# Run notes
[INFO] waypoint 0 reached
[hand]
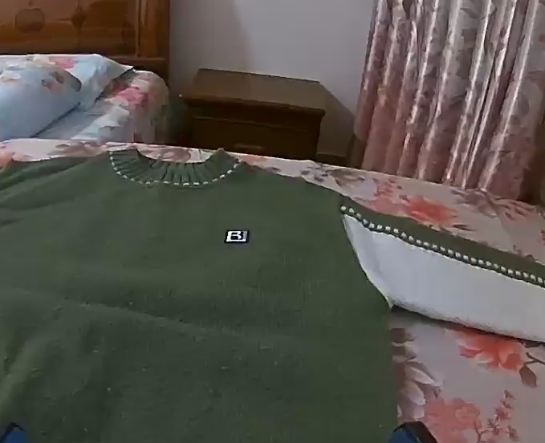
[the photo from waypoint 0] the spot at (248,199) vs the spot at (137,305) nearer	The spot at (137,305)
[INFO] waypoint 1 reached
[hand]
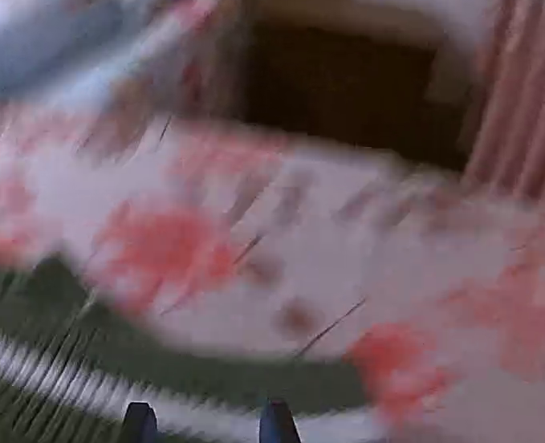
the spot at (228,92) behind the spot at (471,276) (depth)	41 in
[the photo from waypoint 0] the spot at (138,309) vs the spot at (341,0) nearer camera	The spot at (138,309)
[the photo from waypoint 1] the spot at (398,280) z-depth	9 in
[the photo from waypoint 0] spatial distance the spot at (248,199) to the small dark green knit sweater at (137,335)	8 in
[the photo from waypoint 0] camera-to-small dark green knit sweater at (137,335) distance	12 in
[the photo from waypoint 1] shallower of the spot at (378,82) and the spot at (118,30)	The spot at (118,30)
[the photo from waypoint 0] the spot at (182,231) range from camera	16 in
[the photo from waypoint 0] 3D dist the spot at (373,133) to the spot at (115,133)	31 in
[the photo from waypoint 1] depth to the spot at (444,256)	10 in
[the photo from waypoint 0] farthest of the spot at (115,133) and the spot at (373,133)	The spot at (373,133)
